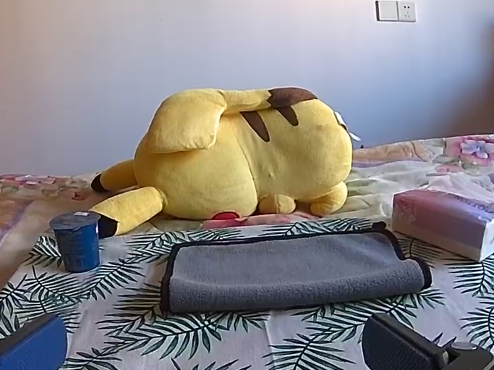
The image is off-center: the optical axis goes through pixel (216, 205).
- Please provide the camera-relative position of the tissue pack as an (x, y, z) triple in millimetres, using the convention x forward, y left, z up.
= (548, -306, -16)
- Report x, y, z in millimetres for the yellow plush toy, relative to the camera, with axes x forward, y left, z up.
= (775, -45, 86)
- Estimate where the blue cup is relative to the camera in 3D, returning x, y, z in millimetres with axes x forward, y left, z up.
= (567, 181, -39)
